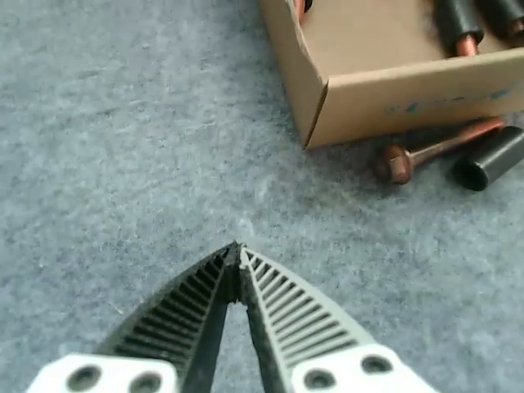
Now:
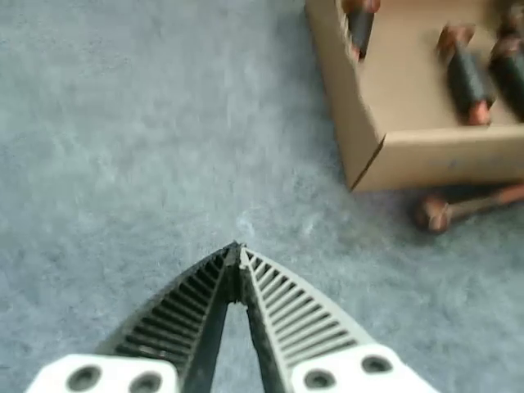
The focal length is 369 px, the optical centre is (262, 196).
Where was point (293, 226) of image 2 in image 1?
[247, 191]
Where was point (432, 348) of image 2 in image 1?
[403, 300]
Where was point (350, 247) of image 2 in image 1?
[310, 206]
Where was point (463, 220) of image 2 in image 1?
[427, 164]
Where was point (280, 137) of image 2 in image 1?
[225, 98]
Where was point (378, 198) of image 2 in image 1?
[335, 151]
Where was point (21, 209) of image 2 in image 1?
out of view
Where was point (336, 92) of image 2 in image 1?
[278, 41]
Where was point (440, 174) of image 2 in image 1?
[396, 117]
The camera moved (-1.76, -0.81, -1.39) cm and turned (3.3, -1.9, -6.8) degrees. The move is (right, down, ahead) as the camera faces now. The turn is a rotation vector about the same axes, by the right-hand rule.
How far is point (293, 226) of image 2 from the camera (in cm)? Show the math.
In image 1: (247, 191)
Lens distortion: small
With the camera's turn undone = (247, 191) rotated by (-3.3, 1.9, 6.8) degrees = (259, 211)
Shift in x = 259 - 293 = -34 px
Pixels from centre = 259 - 262 = -3 px
Depth = (focal length * move right - pixels from centre * move ahead) / shift = (369 * (-1.76) - (-3) * (-1.39)) / (-34) = (-649.44 - 4.17) / (-34) = -653.61 / (-34) = 19.2 cm
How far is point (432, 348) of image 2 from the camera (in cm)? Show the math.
In image 1: (403, 300)
Lens distortion: small
With the camera's turn undone = (403, 300) rotated by (-3.3, 1.9, 6.8) degrees = (405, 342)
Shift in x = 405 - 432 = -27 px
Pixels from centre = 405 - 262 = 143 px
Depth = (focal length * move right - pixels from centre * move ahead) / shift = (369 * (-1.76) - 143 * (-1.39)) / (-27) = (-649.44 - (-198.77)) / (-27) = -450.67 / (-27) = 16.7 cm
